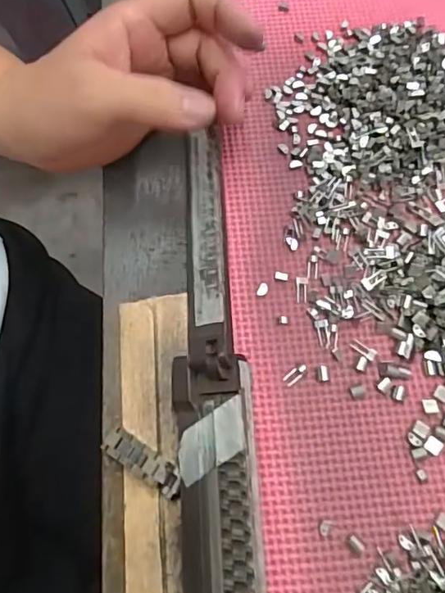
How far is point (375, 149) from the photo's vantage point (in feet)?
0.87

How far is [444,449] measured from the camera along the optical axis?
238 millimetres

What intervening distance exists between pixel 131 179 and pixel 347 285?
0.443 feet

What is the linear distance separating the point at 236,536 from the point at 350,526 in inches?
1.99

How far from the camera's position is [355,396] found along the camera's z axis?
24.0 centimetres

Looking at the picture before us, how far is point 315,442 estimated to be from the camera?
0.23 m

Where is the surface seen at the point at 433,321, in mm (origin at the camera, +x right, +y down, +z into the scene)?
(99, 9, 245)

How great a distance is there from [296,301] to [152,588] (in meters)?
0.14

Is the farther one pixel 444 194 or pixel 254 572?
pixel 444 194

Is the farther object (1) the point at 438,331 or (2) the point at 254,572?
(1) the point at 438,331

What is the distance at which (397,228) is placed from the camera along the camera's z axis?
10.17 inches

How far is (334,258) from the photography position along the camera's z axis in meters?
0.26

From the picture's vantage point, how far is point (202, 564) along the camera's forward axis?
0.716ft

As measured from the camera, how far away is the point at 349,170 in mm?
265

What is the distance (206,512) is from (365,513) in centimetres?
6.9

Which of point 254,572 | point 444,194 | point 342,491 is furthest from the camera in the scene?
point 444,194

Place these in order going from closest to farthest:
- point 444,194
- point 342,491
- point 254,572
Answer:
point 254,572, point 342,491, point 444,194

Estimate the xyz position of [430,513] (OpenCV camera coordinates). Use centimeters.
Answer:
(8.8, 9.0, 23.1)

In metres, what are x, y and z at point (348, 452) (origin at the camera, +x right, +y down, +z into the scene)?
(0.055, 0.067, 0.236)

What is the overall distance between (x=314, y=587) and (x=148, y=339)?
0.13 meters

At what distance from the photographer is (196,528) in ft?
0.73

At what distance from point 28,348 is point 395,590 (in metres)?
0.25
